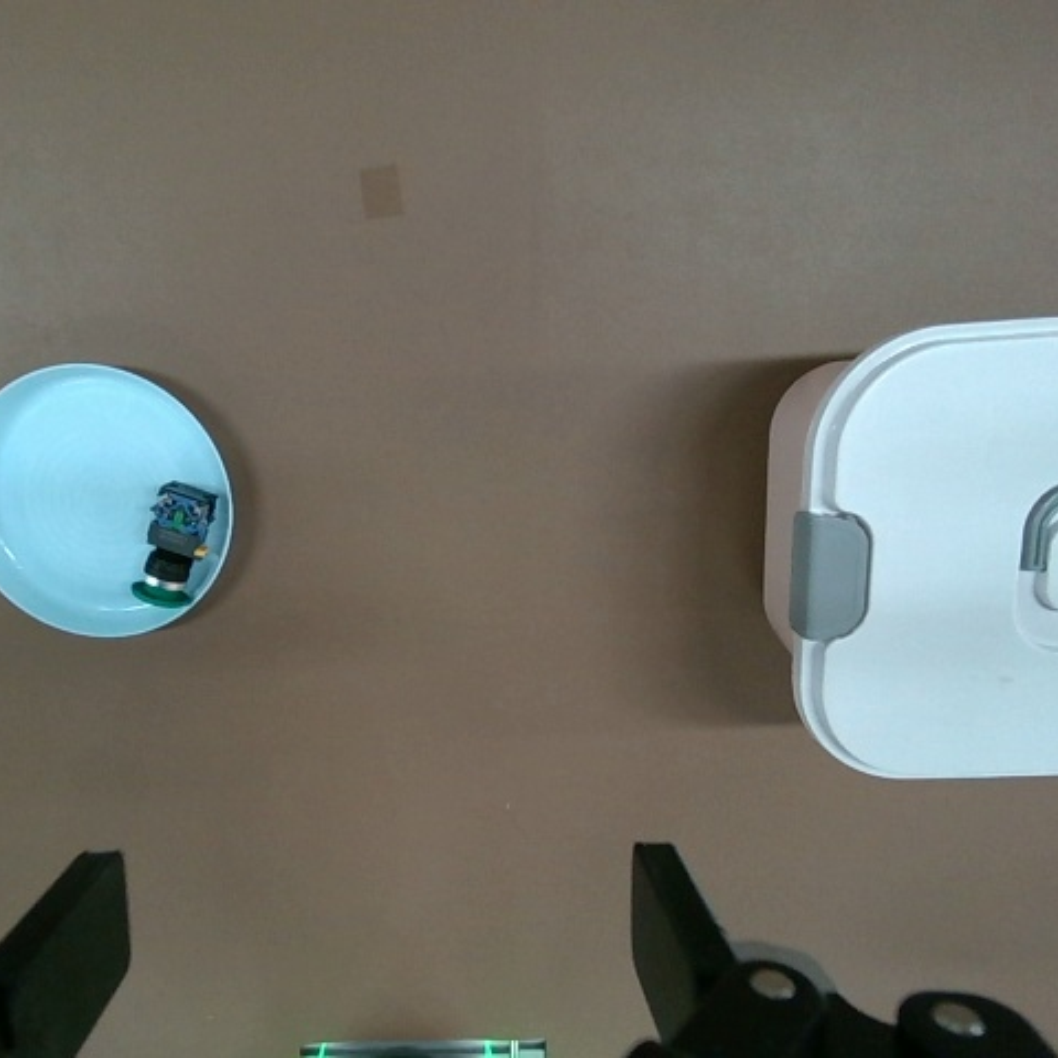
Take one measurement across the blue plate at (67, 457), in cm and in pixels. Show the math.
Physical span: about 18.3 cm
Edge pixels: (94, 366), (94, 635)
Apparent span = 635 - 366 = 269 px
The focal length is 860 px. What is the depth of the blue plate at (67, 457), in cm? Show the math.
Depth = focal length * physical span / apparent span = 860 * 18.3 / 269 = 58.5 cm
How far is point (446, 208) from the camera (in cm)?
53.0
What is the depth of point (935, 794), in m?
0.62
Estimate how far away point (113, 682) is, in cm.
61.5
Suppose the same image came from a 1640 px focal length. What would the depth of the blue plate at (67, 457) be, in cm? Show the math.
Depth = focal length * physical span / apparent span = 1640 * 18.3 / 269 = 111.6 cm
